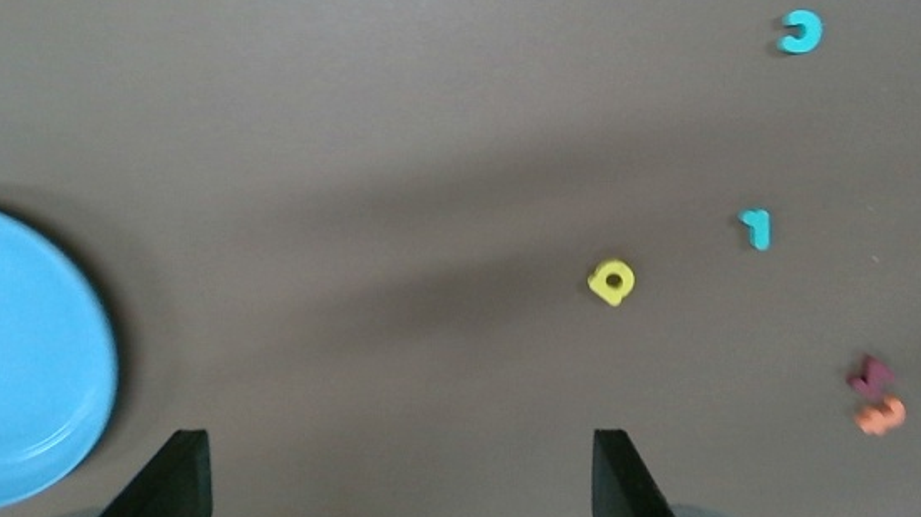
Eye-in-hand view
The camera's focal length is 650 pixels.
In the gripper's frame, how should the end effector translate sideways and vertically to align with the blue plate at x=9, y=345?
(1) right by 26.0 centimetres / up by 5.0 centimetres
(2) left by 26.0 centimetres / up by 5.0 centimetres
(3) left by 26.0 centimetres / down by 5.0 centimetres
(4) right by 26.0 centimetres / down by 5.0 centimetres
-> 3
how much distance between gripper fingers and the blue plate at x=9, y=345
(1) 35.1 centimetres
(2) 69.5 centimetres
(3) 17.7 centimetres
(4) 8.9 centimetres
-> 1
